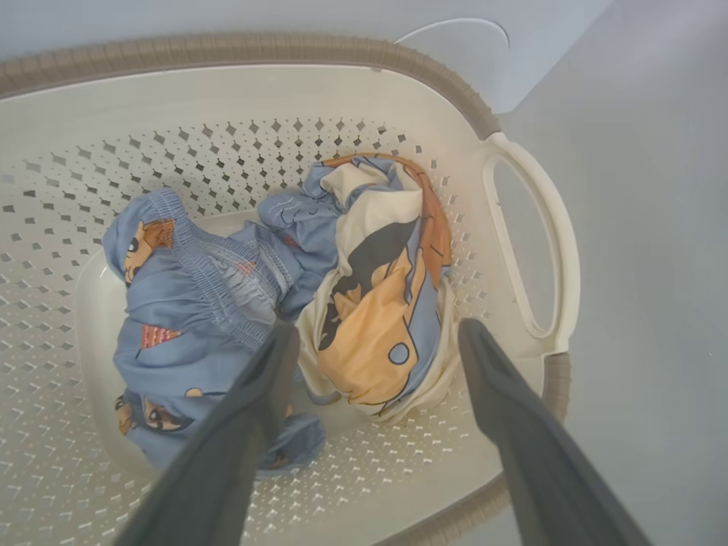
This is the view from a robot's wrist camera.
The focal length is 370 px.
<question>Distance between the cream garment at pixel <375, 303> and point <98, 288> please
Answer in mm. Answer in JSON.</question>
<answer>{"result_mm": 184}</answer>
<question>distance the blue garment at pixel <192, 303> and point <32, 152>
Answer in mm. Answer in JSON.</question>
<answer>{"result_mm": 101}</answer>
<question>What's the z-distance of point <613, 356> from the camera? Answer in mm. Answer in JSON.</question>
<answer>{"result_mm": 298}</answer>
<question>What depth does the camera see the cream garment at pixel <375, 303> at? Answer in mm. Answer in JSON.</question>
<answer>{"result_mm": 192}</answer>
